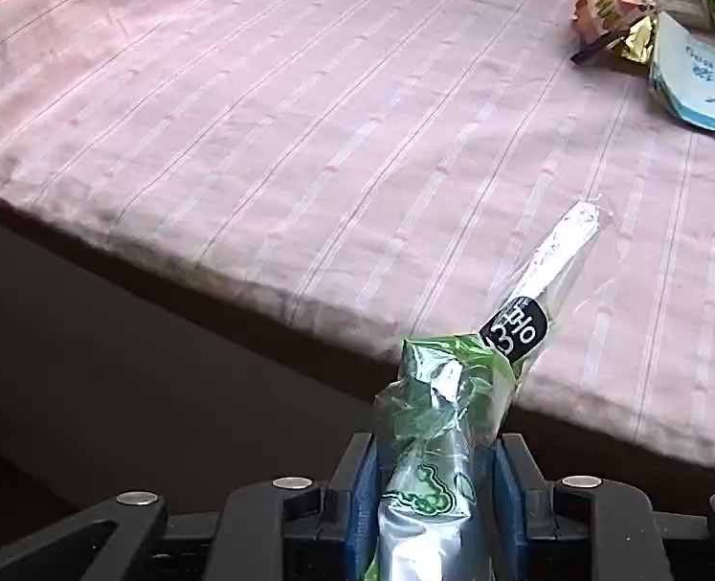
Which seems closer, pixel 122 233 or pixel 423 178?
pixel 122 233

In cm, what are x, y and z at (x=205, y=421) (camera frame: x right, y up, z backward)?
(-10.3, -8.7, -46.7)

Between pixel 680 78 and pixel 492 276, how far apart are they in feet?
0.727

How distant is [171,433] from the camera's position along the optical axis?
0.506m

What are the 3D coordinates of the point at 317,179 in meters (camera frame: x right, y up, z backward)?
(-0.018, 0.049, -0.313)

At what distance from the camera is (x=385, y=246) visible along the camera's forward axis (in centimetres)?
28.8

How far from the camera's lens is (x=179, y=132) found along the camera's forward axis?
332 millimetres

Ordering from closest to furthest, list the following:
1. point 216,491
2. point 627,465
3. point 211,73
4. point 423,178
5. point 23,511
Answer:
point 627,465 < point 423,178 < point 211,73 < point 216,491 < point 23,511

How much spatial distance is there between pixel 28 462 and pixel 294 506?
2.661 feet

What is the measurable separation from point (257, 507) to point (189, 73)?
316 millimetres

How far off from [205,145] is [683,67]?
0.979 feet

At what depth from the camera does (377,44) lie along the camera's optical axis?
39.9 centimetres

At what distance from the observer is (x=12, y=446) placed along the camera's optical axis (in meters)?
0.777

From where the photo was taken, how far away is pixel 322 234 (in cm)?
28.9

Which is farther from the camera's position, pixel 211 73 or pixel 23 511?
pixel 23 511

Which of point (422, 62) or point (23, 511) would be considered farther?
point (23, 511)

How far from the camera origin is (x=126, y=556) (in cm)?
8.1

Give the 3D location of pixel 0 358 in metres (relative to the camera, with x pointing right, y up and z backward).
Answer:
(-0.327, -0.062, -0.594)

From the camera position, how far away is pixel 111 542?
84mm

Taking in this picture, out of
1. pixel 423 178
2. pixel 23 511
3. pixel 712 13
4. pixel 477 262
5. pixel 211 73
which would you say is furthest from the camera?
pixel 23 511

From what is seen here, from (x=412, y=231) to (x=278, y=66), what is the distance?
0.469 feet

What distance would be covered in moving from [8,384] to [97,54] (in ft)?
1.283

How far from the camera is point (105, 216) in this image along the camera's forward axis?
292 millimetres
